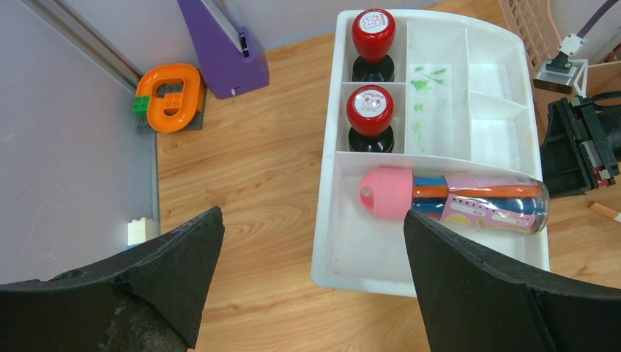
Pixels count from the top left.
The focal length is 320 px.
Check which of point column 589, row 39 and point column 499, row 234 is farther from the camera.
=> Point column 589, row 39, it's more distant.
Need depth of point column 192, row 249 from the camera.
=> It's about 0.111 m away.
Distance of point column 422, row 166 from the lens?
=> Close to 0.251 m.
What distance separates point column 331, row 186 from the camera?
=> It's 0.240 m away.
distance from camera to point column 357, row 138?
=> Approximately 0.271 m.
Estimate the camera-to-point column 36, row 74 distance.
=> Close to 0.417 m.
